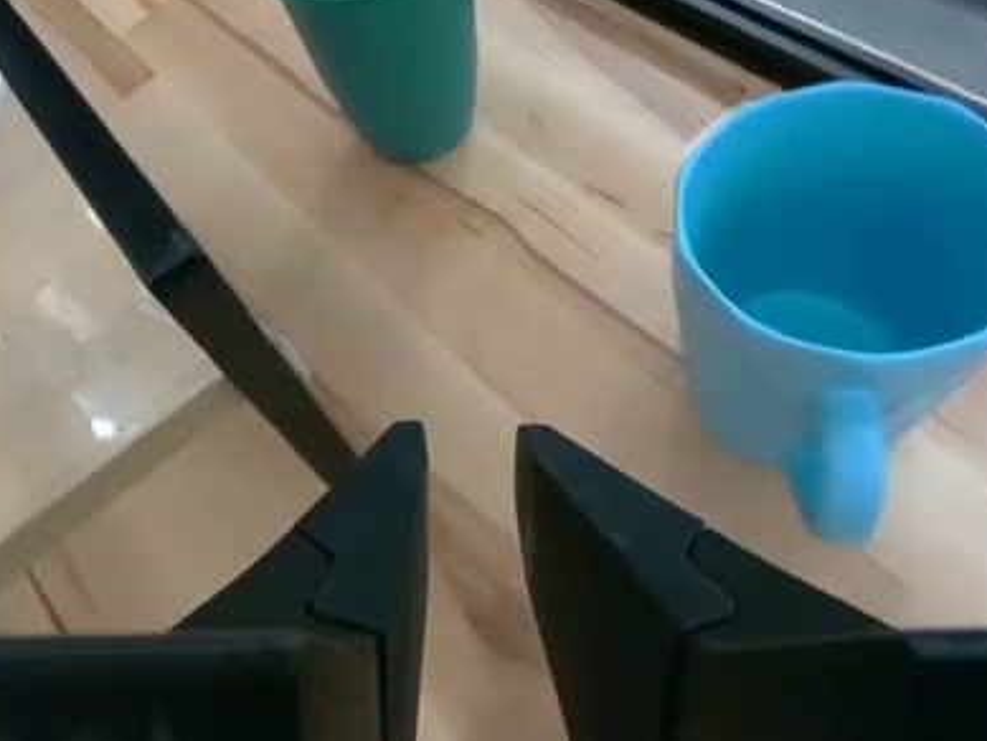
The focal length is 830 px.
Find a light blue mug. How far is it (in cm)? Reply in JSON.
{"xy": [866, 267], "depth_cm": 26.5}
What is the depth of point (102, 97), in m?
0.452
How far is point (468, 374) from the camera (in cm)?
31.5
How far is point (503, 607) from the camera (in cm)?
26.8
